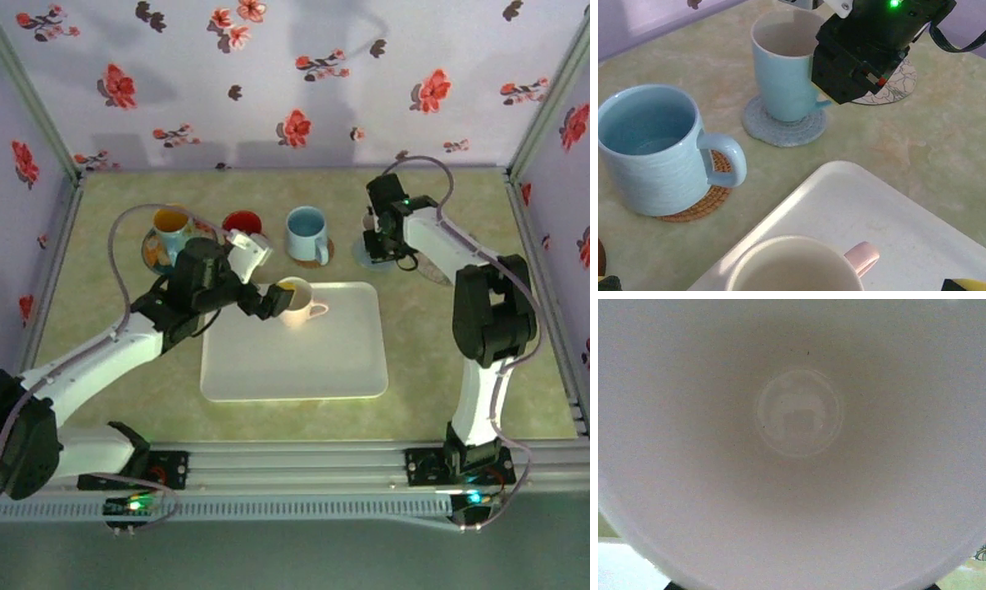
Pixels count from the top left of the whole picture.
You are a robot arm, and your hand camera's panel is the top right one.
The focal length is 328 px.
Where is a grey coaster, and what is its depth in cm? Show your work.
Pixel: (783, 127)
Edge pixels: (743, 115), (822, 132)
Apparent size = √((822 - 743)² + (132 - 115)²) = 81 px
Physical size ≈ 10.3 cm
Depth = focal length · physical size / apparent size = 328 · 10.3 / 81 = 41.7 cm
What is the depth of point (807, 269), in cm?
22.4
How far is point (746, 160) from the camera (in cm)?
37.8
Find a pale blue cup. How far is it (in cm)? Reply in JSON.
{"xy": [783, 64], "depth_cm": 31.2}
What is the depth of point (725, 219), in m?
0.33
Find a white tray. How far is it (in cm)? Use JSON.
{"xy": [900, 222], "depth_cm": 33.7}
